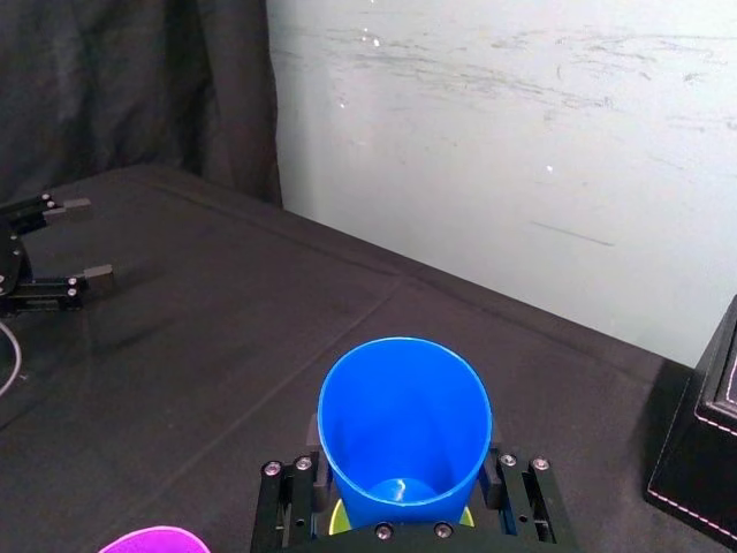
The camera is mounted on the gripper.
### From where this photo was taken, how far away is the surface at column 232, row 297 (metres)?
0.48

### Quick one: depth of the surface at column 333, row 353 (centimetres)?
41

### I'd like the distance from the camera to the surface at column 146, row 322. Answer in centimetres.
45

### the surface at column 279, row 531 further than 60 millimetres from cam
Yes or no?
yes

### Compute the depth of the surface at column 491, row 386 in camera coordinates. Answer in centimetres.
37

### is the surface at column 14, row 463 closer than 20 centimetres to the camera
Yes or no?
no

